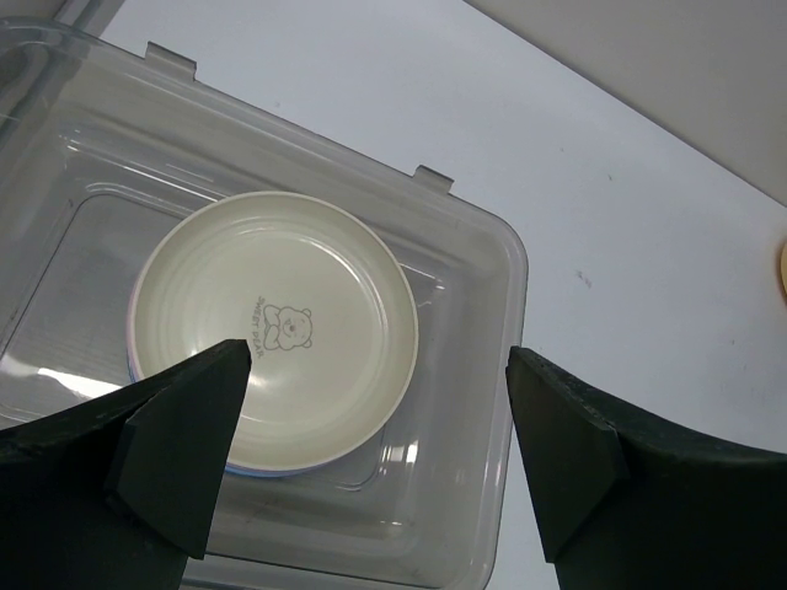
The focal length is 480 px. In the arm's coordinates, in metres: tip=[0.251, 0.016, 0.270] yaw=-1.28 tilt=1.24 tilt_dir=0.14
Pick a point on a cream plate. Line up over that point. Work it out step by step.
Cream plate: at (279, 271)
Where the gripper would land: (263, 412)
Error right in the image: about 0.001 m
Error up in the image: about 0.101 m
Image right, in the arm's axes = (cos(yaw), sin(yaw)) = (cos(-1.28), sin(-1.28)) = (0.287, -0.958)
Image up, in the arm's axes = (-sin(yaw), cos(yaw)) = (0.958, 0.287)
Move = error right * image right + error up * image up = 0.001 * (0.287, -0.958) + 0.101 * (0.958, 0.287) = (0.097, 0.028) m
Target = tip + move = (0.251, 0.016) + (0.097, 0.028) = (0.348, 0.044) m
Distance to move = sqrt(0.097^2 + 0.028^2) = 0.101 m
Lined up to begin with (within 0.02 m)? 0.101 >= 0.02, so no
